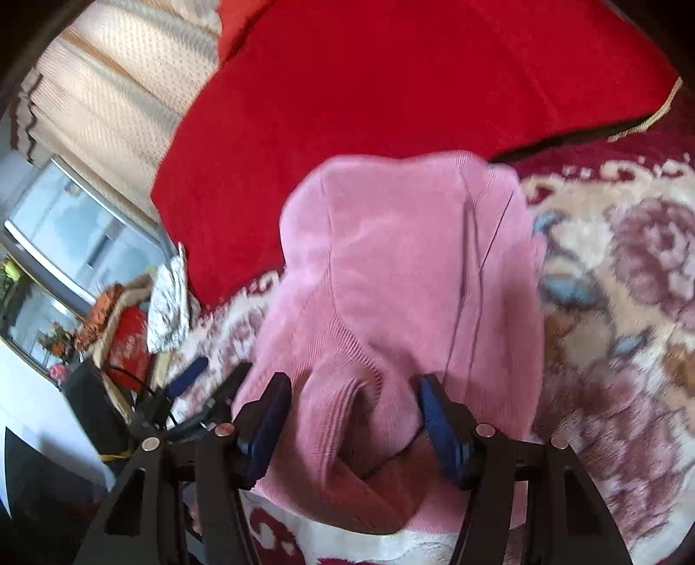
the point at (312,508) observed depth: 7.2cm
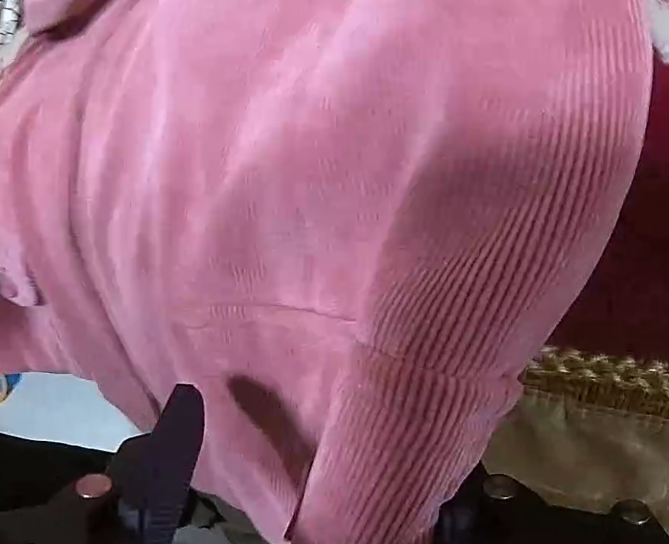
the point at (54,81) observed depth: 20.2cm
